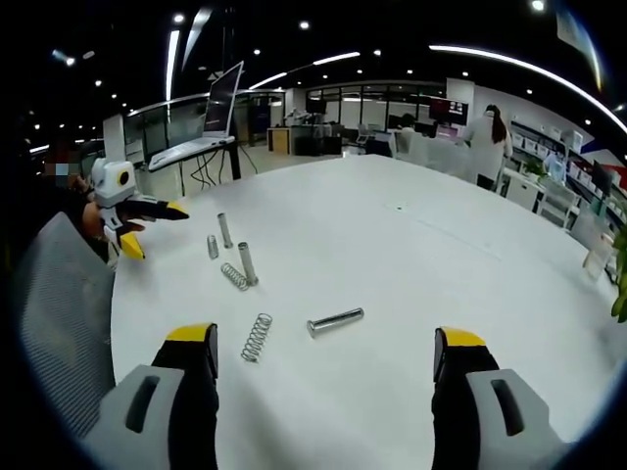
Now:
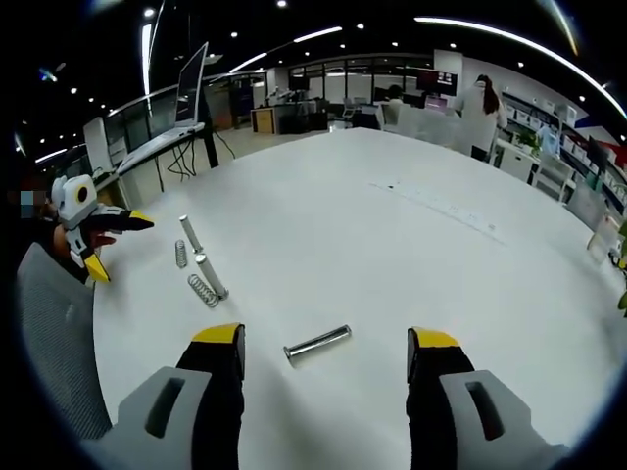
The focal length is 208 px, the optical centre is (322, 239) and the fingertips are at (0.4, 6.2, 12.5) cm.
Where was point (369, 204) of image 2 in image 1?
[382, 221]
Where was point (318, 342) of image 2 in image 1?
[337, 319]
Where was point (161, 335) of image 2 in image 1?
[189, 312]
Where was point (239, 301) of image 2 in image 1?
[268, 287]
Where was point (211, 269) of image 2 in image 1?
[248, 256]
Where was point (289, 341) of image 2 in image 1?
[313, 317]
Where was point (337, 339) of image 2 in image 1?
[352, 319]
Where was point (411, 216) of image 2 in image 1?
[418, 234]
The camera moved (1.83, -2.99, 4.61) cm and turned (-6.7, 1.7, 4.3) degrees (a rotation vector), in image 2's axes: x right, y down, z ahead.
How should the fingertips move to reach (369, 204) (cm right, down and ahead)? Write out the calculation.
In image 1: (382, 221)
Lens distortion: too large to triangulate
Depth ≈ 34.2 cm
Right of the camera ≈ 8.1 cm
Down from the camera ≈ -5.9 cm
From the fingertips = (right, down, depth) - fingertips = (8.1, -5.9, 34.2) - (0.4, 6.2, 12.5) = (7.7, -12.1, 21.7) cm
Between the fingers? no
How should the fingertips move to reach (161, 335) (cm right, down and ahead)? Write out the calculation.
In image 1: (189, 312)
Lens distortion: too large to triangulate
Depth ≈ 15.6 cm
Right of the camera ≈ -17.5 cm
Down from the camera ≈ 10.4 cm
From the fingertips = (right, down, depth) - fingertips = (-17.5, 10.4, 15.6) - (0.4, 6.2, 12.5) = (-17.9, 4.2, 3.1) cm
Between the fingers? no
